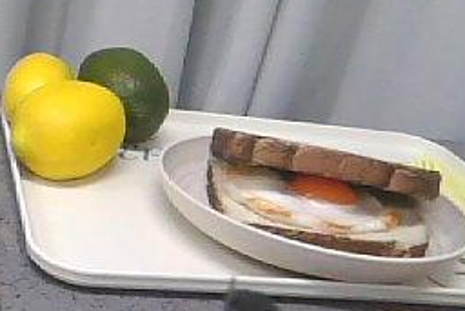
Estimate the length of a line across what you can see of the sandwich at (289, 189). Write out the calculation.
True size ≈ 13.6 cm
Opposite edges: (208, 173), (422, 216)
Size in pixels = √((422 − 208)² + (216 − 173)²) = 218 px
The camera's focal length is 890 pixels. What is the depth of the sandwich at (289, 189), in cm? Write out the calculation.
Depth = focal length × true size ÷ size in pixels = 890 × 13.6 ÷ 218 = 55.5 cm
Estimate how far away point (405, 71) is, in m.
0.831
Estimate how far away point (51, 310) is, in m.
0.444
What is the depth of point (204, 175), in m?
0.616
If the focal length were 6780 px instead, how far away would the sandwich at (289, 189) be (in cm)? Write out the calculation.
Depth = focal length × true size ÷ size in pixels = 6780 × 13.6 ÷ 218 = 423.0 cm
